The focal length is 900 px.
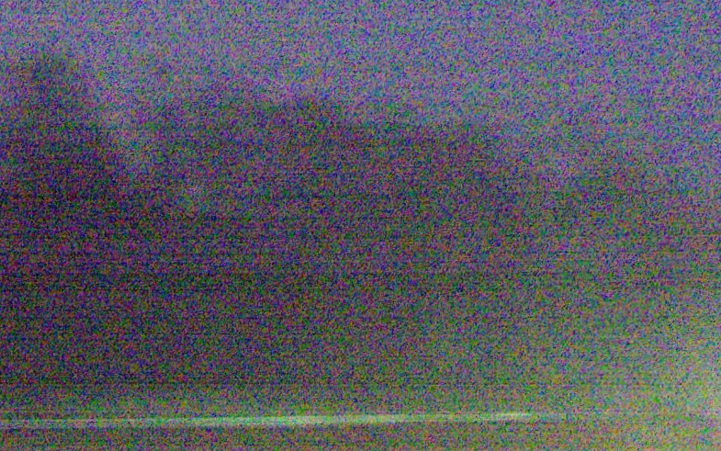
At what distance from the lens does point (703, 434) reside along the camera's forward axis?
455 inches

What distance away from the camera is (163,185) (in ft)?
127

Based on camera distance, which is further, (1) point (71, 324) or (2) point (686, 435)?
(1) point (71, 324)

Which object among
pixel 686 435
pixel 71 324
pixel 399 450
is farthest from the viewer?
pixel 71 324

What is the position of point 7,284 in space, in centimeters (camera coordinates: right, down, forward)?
(-1445, 216, 3556)

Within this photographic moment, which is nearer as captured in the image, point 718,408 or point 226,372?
point 718,408

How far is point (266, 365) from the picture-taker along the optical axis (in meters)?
38.5

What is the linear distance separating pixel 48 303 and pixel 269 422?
28.7 metres

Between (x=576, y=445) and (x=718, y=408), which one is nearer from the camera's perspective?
(x=576, y=445)

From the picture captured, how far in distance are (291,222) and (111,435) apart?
46.9 metres

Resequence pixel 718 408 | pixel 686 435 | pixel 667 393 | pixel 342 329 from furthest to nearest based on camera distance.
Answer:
pixel 342 329, pixel 718 408, pixel 667 393, pixel 686 435

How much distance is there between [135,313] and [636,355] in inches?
1214

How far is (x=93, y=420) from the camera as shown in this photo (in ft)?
23.6

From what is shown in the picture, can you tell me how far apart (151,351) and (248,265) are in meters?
16.0

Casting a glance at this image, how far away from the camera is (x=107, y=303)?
1466 inches

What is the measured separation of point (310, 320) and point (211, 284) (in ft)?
22.6

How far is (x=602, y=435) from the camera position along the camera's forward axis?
1046 cm

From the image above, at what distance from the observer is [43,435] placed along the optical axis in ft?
21.0

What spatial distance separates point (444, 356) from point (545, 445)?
118 ft

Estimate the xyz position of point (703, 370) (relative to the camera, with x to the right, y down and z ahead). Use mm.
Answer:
(20149, 8551, 58216)

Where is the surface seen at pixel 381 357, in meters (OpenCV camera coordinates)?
(0.97, 6.00, 43.35)

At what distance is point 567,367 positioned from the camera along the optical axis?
50.4 meters

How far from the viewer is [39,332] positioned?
111ft
